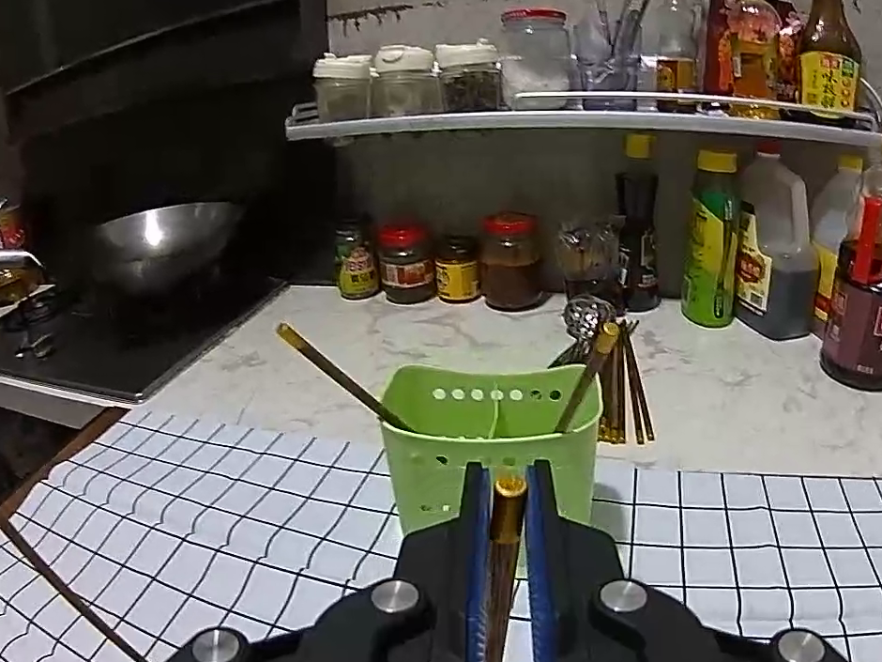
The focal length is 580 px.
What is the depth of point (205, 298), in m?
0.829
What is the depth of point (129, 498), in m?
0.451
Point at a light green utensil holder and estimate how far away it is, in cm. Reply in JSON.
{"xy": [467, 418], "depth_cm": 42.8}
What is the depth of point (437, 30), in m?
0.761
